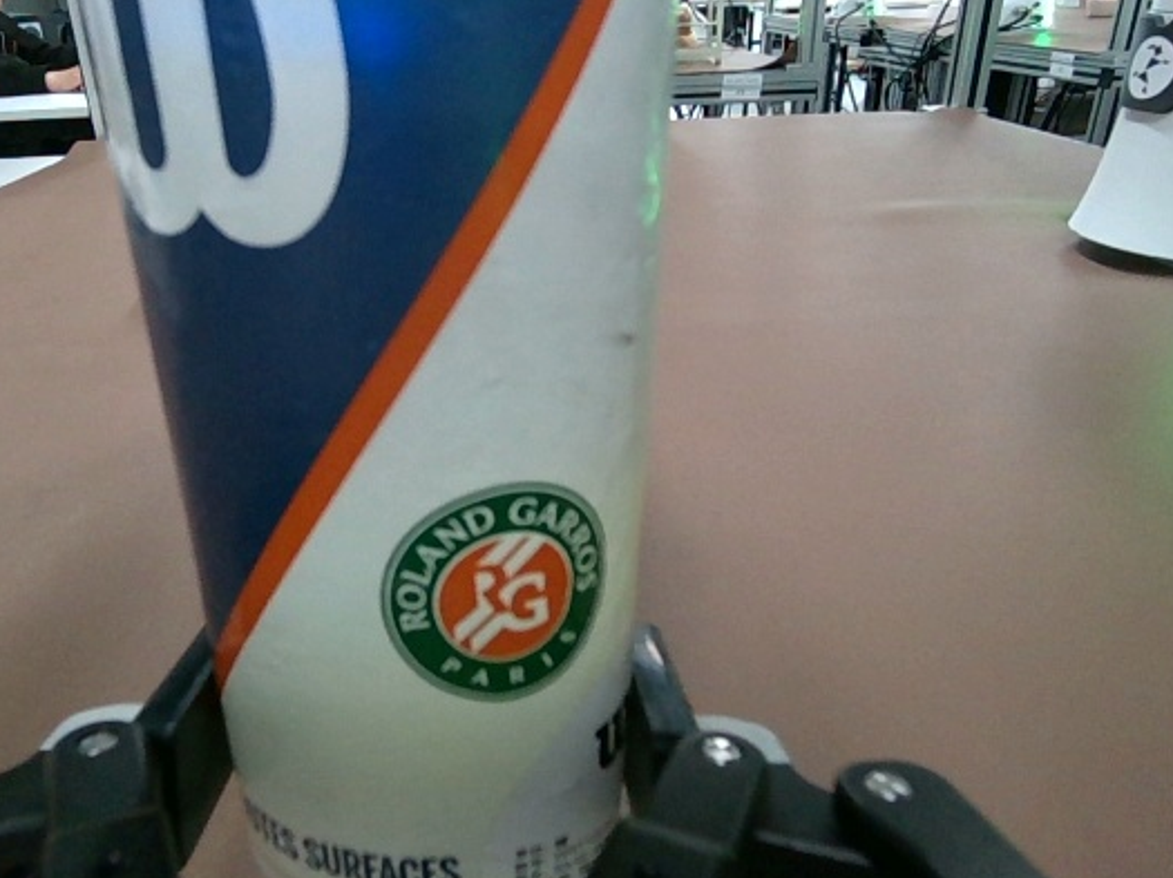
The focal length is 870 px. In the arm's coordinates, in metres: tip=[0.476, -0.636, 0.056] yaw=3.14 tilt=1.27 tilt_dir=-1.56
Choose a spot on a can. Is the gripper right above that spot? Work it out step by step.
Can: pixel (378, 41)
Going straight down, the gripper lands: below the picture
Error right in the picture ≈ 0.006 m
Error up in the picture ≈ -0.043 m, ignoring height (the point only appears above the landing spot because of the viewpoint)
Picture right, in the arm's axes = (cos(yaw), sin(yaw)) = (cos(3.14), sin(3.14)) = (-1.000, 0.002)
Picture up, in the arm's axes = (-sin(yaw), cos(yaw)) = (-0.002, -1.000)
Move = error right × picture right + error up × picture up = 0.006 × (-1.000, 0.002) + (-0.043) × (-0.002, -1.000) = (-0.006, 0.043) m
Goal = tip + move = (0.476, -0.636) + (-0.006, 0.043) = (0.470, -0.593) m
Distance to move = √((-0.006)² + 0.043²) = 0.043 m
Lined up (within 0.02 m)? 0.043 ≥ 0.02, so no
